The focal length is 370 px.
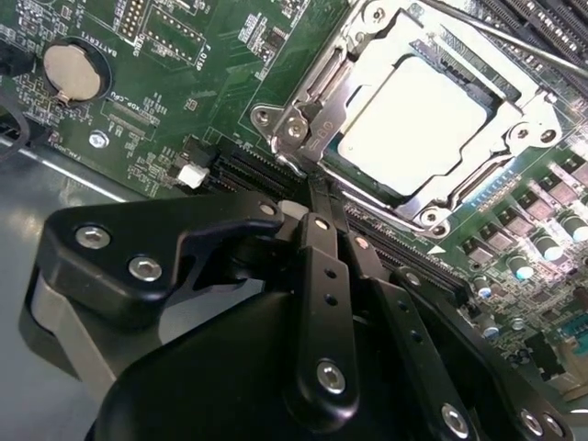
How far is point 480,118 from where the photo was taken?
0.129 m

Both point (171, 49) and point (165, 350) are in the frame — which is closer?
point (165, 350)

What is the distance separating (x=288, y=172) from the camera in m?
0.155

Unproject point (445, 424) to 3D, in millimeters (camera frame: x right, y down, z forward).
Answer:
(26, 36, 62)

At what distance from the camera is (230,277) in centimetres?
10.7

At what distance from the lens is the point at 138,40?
12.7 cm

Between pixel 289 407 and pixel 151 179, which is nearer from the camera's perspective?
pixel 289 407

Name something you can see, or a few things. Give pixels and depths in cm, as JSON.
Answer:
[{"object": "thin metal lever rod", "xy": [537, 50], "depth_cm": 12.0}, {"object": "coin battery", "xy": [73, 73], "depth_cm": 12.9}, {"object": "cpu cover", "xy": [363, 47], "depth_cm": 12.0}]

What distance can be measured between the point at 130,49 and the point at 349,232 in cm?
10.2

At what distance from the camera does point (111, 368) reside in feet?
0.201

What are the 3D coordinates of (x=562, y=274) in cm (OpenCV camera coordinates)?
(13.3, 2.7, 17.7)

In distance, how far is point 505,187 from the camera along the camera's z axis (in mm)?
151

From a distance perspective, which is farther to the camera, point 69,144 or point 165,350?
point 69,144

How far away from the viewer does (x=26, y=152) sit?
147 millimetres

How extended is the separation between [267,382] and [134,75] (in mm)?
121

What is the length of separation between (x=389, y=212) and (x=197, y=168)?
83mm

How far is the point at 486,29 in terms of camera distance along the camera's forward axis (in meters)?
0.118

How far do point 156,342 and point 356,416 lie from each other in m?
0.039
